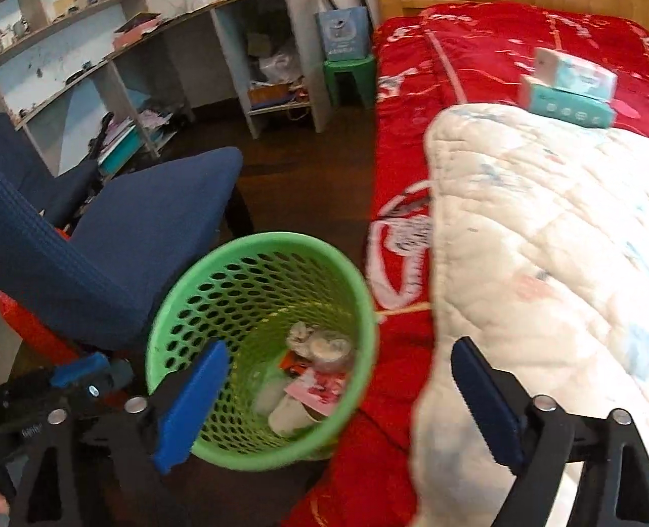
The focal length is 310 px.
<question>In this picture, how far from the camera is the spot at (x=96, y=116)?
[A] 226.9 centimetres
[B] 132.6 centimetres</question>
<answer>[B] 132.6 centimetres</answer>
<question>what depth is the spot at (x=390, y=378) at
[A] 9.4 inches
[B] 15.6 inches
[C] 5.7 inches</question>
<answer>[A] 9.4 inches</answer>
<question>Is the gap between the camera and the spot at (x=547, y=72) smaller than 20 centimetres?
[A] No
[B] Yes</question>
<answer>[A] No</answer>
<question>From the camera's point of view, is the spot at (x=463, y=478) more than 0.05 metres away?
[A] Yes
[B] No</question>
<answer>[A] Yes</answer>
